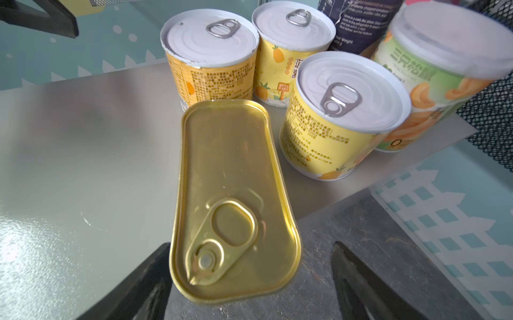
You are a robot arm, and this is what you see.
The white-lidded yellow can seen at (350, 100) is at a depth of 12 centimeters.
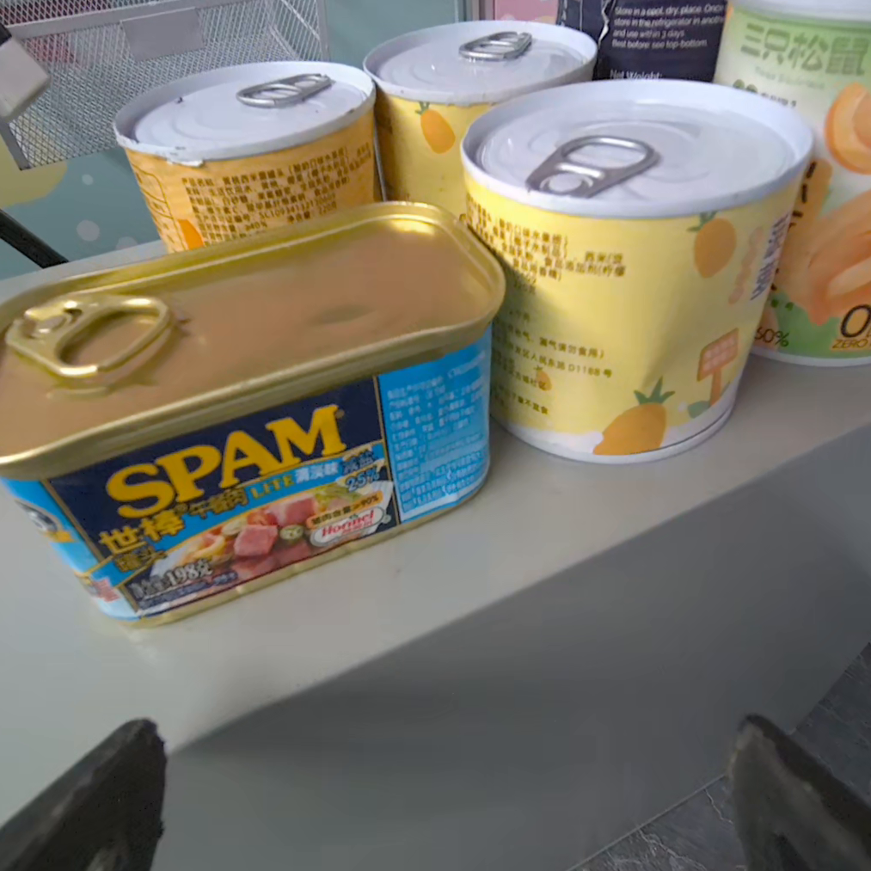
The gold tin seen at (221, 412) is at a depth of 10 centimeters.
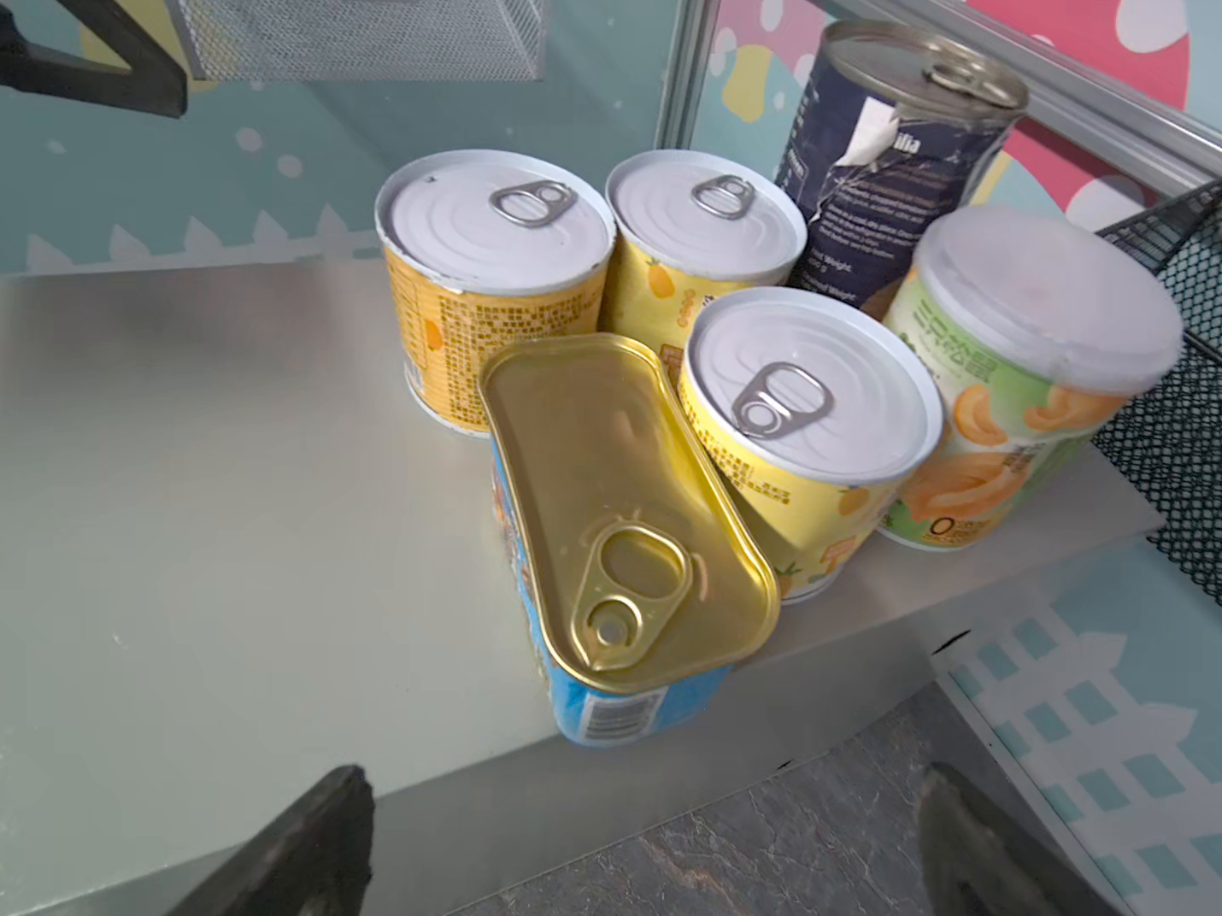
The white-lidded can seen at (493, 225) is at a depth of 18 centimeters.
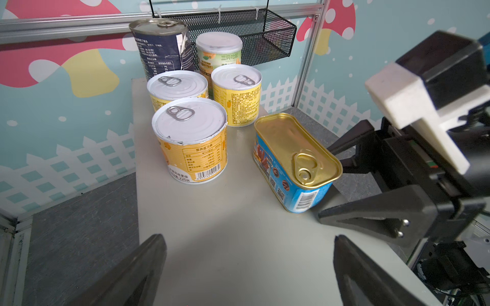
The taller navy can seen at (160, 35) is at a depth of 22 centimeters.
